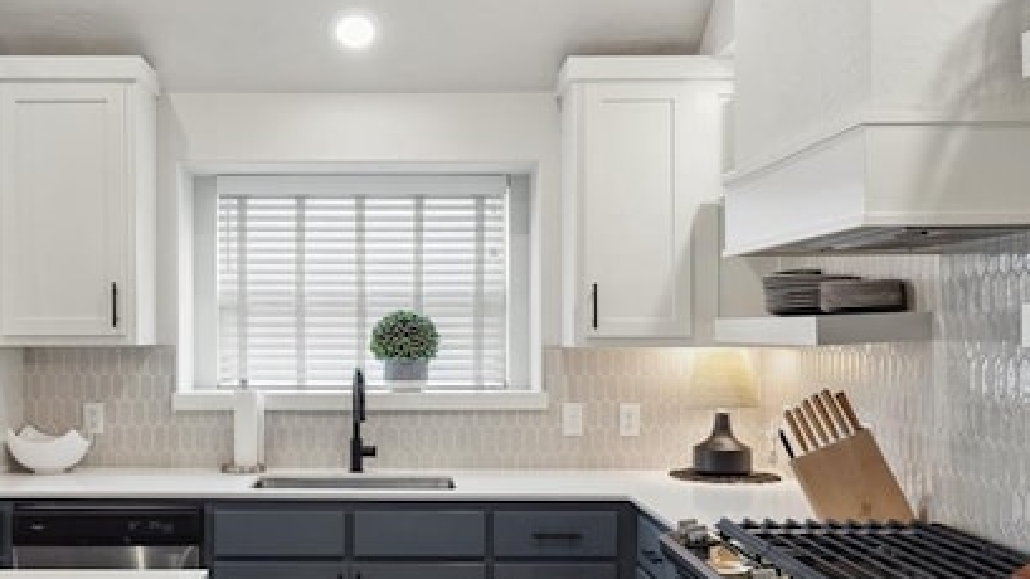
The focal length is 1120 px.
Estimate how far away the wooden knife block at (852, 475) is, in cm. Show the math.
Endpoints: (860, 430), (905, 522)
True size ≈ 26.6 cm
Apparent size = √((905 - 860)² + (522 - 430)²) = 102 px
Depth = focal length · true size / apparent size = 1120 · 26.6 / 102 = 292.1 cm
